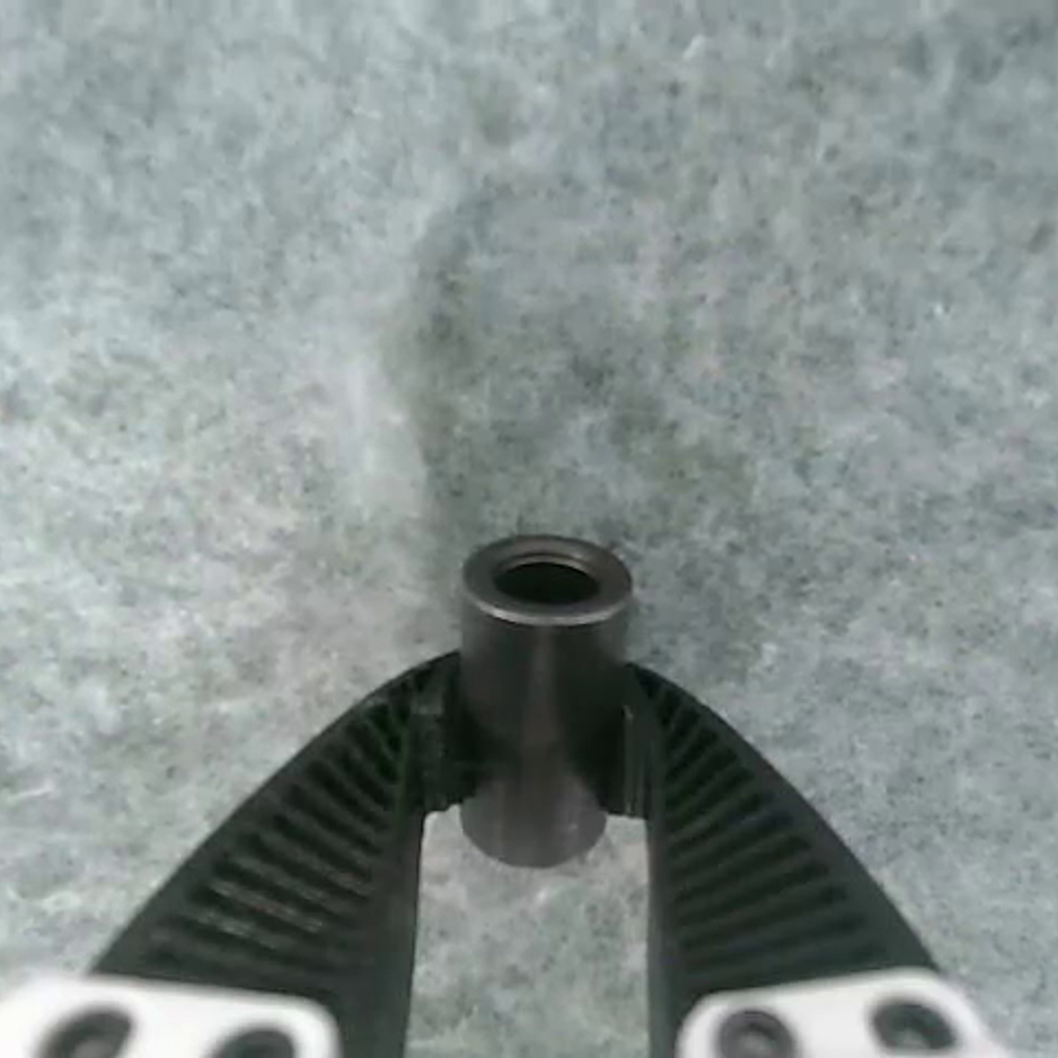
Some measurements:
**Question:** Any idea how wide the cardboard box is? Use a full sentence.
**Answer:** I can't find the cardboard box in this picture.

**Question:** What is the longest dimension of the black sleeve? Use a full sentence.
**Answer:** At full length, the black sleeve measures close to 4cm.

